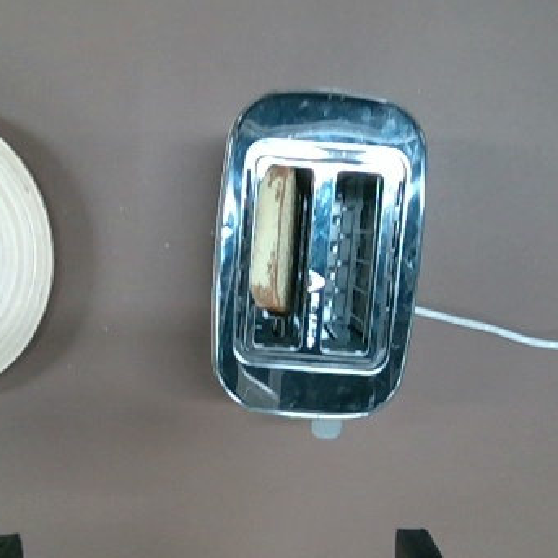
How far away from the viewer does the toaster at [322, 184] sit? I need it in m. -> 0.474 meters
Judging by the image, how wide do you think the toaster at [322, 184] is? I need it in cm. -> 15.7 centimeters
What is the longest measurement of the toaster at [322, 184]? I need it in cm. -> 24.5 centimeters
